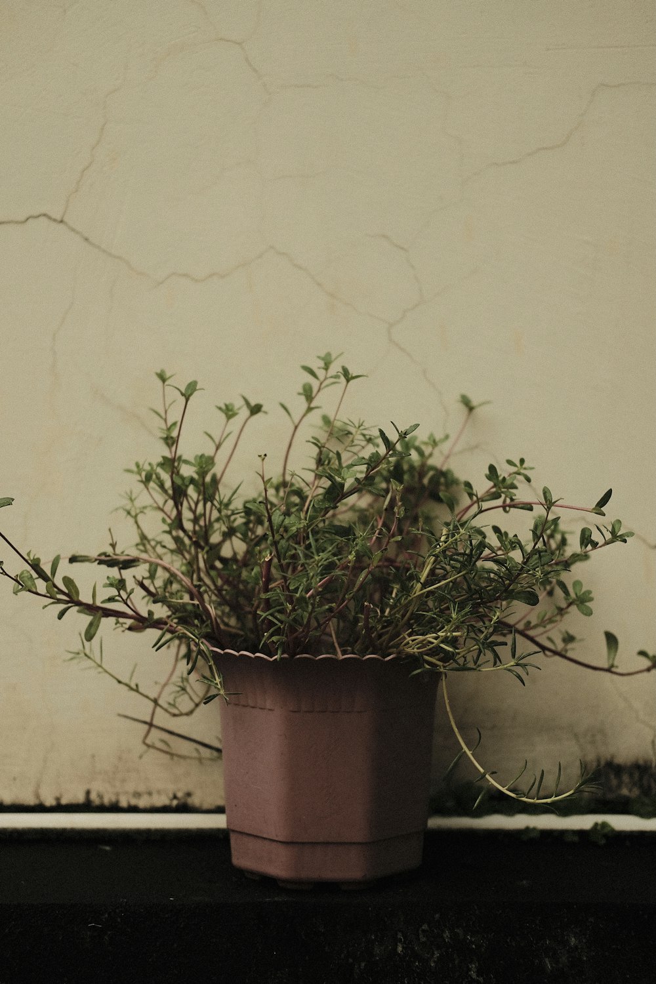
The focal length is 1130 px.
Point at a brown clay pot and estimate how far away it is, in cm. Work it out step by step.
Pixel: (326, 765)
Edge pixels: (308, 656), (343, 881)
Span in pixels = √((343 − 308)² + (881 − 656)²) = 228 px
Physical span ≈ 18.2 cm
Distance = focal length × physical span ÷ span in pixels = 1130 × 18.2 ÷ 228 = 90.2 cm
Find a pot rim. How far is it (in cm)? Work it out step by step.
Pixel: (312, 657)
Edge pixels: (210, 647), (410, 659)
Span in pixels = √((410 − 210)² + (659 − 647)²) = 200 px
Physical span ≈ 15.7 cm
Distance = focal length × physical span ÷ span in pixels = 1130 × 15.7 ÷ 200 = 88.7 cm
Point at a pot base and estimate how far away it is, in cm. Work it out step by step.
Pixel: (327, 858)
Edge pixels: (232, 858), (421, 858)
Span in pixels = 421 − 232 = 189 px
Physical span ≈ 15.2 cm
Distance = focal length × physical span ÷ span in pixels = 1130 × 15.2 ÷ 189 = 90.9 cm
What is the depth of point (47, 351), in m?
1.09
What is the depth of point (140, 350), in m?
1.08
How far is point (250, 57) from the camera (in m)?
1.09
